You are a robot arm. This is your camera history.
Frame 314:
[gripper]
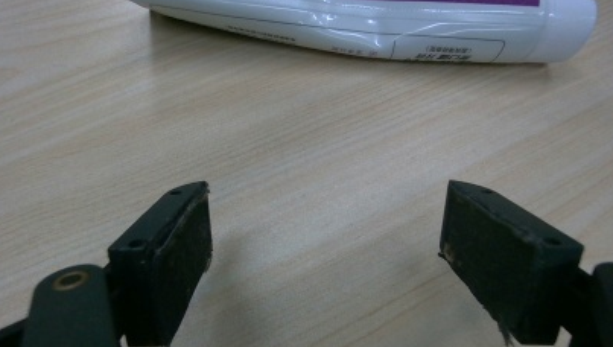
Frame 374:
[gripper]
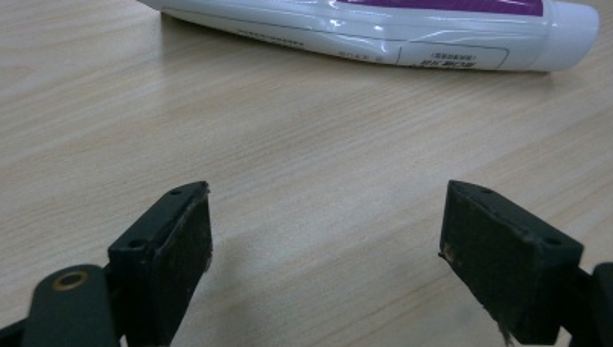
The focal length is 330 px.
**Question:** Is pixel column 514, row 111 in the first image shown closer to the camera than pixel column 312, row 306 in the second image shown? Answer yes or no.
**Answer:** No

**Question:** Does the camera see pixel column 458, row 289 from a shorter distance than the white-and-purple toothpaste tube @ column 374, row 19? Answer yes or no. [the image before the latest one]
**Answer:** Yes

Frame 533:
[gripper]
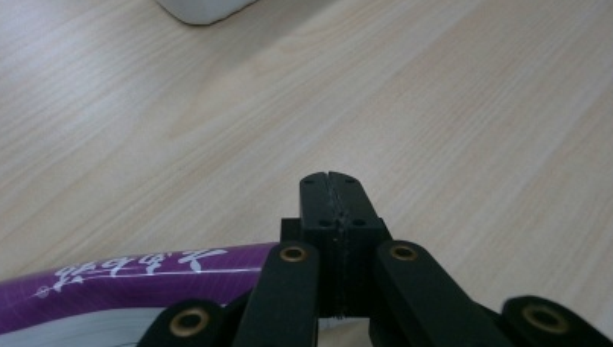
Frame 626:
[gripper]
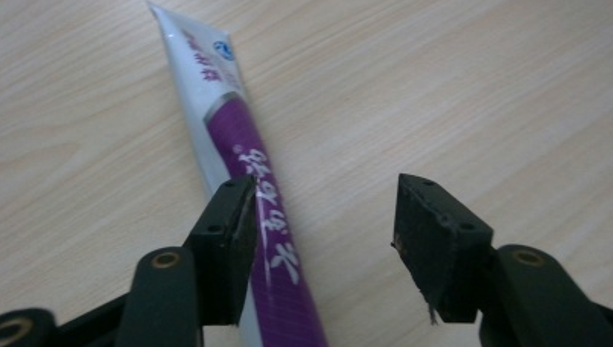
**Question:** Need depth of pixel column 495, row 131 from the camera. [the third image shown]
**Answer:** 6.2 in

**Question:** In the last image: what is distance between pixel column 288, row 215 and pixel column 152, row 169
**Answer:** 2.9 in

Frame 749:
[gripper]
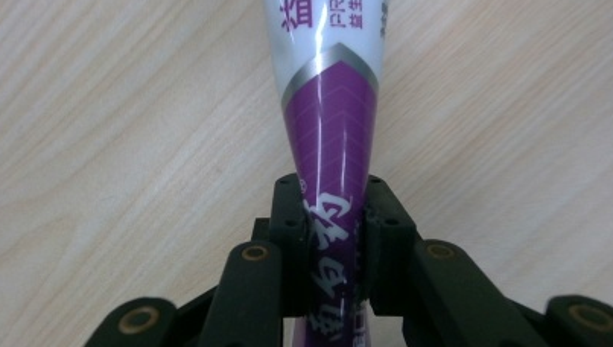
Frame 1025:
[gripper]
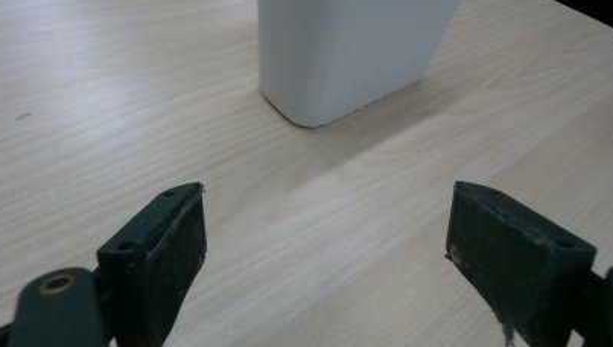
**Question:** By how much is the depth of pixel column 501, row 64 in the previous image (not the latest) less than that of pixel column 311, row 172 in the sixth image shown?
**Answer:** 3.3 in

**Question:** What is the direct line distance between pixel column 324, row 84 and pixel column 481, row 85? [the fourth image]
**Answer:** 3.2 in

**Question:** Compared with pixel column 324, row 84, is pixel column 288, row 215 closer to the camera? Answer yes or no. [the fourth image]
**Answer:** Yes

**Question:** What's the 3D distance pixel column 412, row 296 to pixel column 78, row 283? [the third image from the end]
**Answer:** 5.8 in

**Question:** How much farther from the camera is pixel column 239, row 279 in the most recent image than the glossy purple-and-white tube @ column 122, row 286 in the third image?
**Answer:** 2.9 in

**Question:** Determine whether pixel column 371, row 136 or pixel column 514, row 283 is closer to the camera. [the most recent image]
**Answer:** Pixel column 514, row 283

